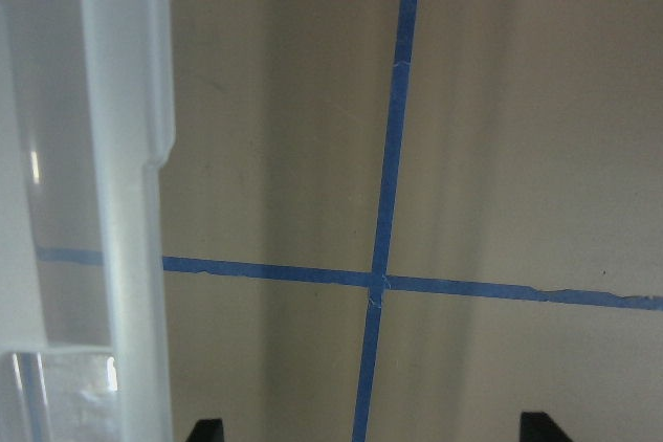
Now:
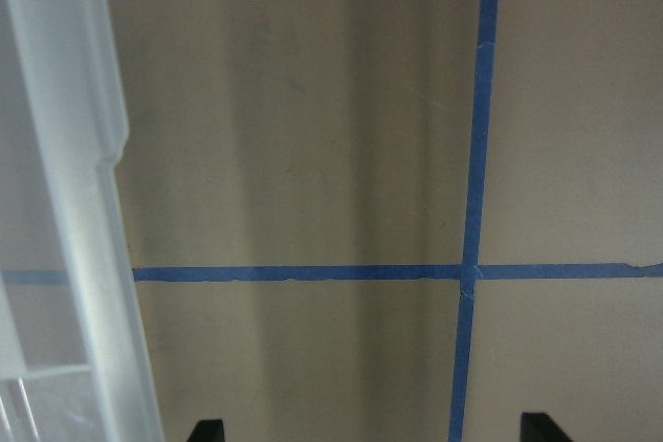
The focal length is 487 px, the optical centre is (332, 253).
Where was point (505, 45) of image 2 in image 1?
[420, 65]
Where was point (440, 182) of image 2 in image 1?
[352, 192]
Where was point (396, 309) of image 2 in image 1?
[305, 311]
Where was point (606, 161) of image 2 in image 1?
[514, 186]
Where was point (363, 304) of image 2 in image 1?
[273, 303]
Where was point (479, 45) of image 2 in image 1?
[395, 63]
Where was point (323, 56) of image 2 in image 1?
[243, 58]
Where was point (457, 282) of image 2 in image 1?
[365, 289]
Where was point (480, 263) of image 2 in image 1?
[388, 273]
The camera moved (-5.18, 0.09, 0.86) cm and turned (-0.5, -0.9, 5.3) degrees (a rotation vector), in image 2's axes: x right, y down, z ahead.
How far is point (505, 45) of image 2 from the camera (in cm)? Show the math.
Same point in image 1: (420, 65)
Lens distortion: small
With the camera's turn undone = (420, 65) rotated by (0.5, 0.9, -5.3) degrees = (410, 52)
Parallax in x = 410 - 505 = -95 px
Pixels from centre = 410 - 332 = 78 px
Depth = (focal length * move right - pixels from centre * move ahead) / parallax = (487 * (-5.18) - 78 * 0.86) / (-95) = (-2522.66 - 67.08) / (-95) = -2589.74 / (-95) = 27.3 cm
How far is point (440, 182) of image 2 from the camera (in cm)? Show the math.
Same point in image 1: (352, 192)
Lens distortion: small
With the camera's turn undone = (352, 192) rotated by (0.5, 0.9, -5.3) degrees = (354, 186)
Parallax in x = 354 - 440 = -86 px
Pixels from centre = 354 - 332 = 22 px
Depth = (focal length * move right - pixels from centre * move ahead) / parallax = (487 * (-5.18) - 22 * 0.86) / (-86) = (-2522.66 - 18.92) / (-86) = -2541.58 / (-86) = 29.6 cm
